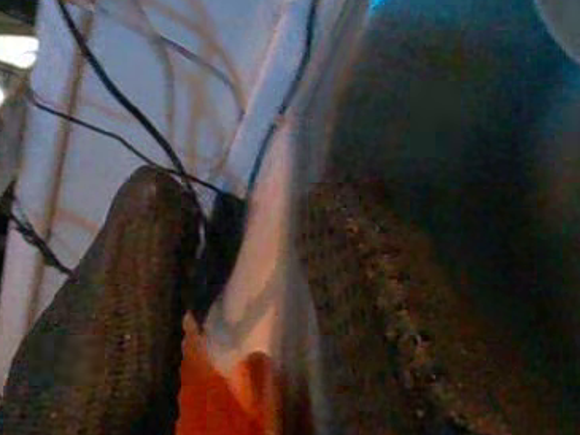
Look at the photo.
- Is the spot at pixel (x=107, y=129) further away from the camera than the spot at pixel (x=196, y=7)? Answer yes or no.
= Yes.
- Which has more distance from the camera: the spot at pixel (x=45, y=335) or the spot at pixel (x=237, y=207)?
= spot at pixel (x=237, y=207)
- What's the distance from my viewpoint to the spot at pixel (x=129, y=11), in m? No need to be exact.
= 0.52
